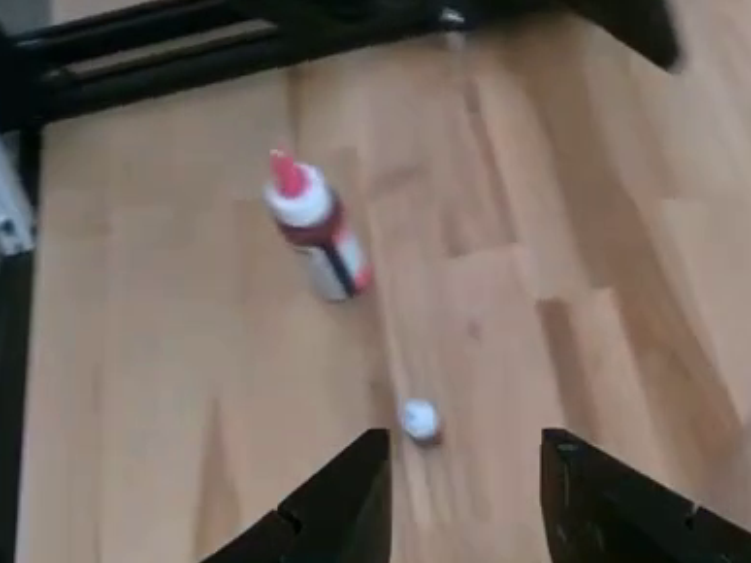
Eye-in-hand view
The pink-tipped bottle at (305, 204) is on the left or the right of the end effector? Left.
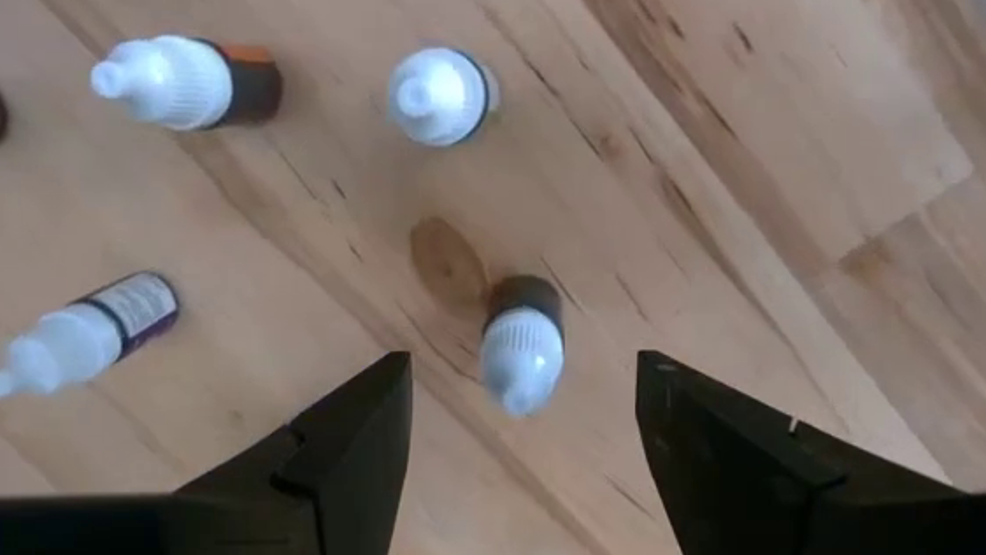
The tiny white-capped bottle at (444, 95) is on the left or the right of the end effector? Left.
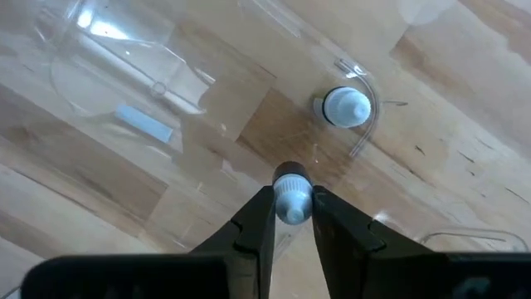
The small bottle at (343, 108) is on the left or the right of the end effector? Right.
